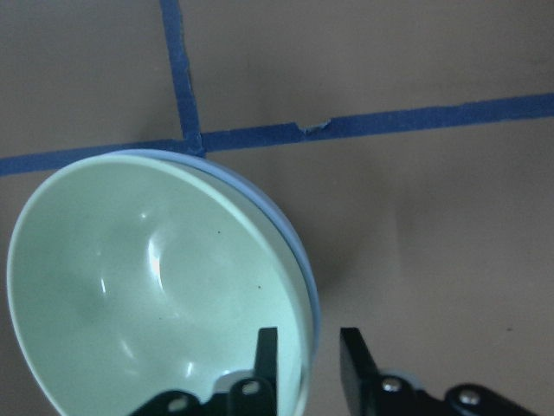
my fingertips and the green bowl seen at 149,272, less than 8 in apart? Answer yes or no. yes
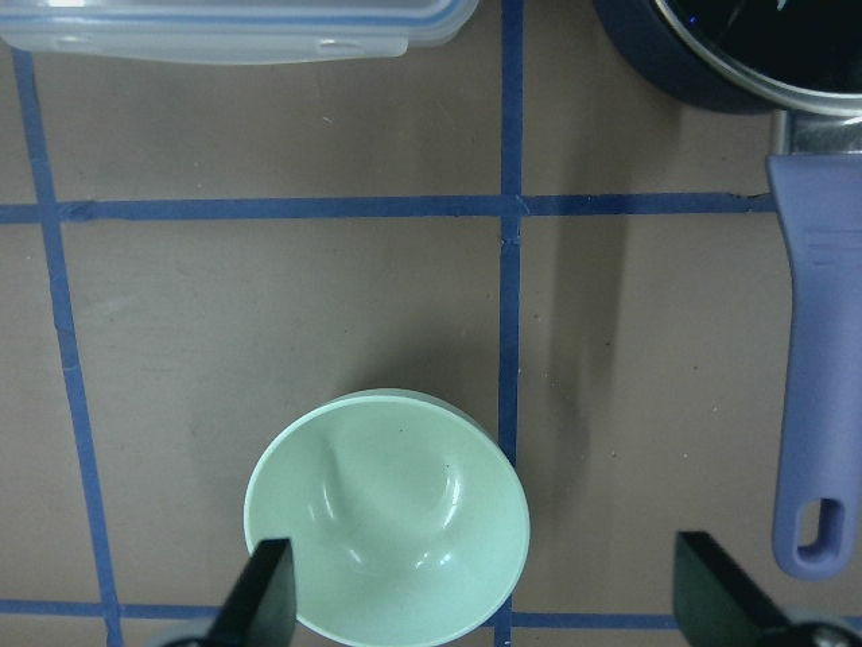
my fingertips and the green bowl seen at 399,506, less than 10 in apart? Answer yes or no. yes
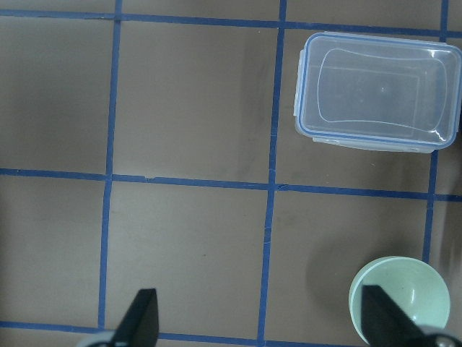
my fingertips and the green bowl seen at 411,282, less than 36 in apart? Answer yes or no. yes
